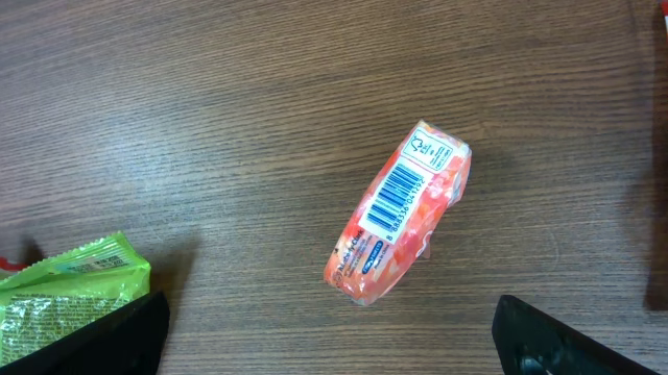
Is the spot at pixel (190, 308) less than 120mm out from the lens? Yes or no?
No.
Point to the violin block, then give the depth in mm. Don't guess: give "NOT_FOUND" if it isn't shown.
NOT_FOUND
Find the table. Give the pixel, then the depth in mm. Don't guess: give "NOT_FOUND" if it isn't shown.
(210, 125), 204mm
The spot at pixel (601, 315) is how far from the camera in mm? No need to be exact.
160
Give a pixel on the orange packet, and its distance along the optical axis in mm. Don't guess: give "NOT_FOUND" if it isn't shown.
(402, 213), 127mm
